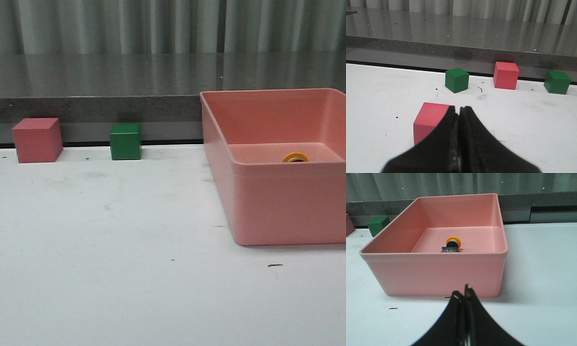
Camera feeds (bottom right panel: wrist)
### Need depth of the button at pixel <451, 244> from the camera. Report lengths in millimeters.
about 425 millimeters

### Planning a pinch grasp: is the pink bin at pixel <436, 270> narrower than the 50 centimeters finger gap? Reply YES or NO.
YES

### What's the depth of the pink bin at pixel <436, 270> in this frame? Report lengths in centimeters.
about 29.1 centimeters

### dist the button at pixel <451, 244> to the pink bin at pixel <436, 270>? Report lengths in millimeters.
about 144 millimeters

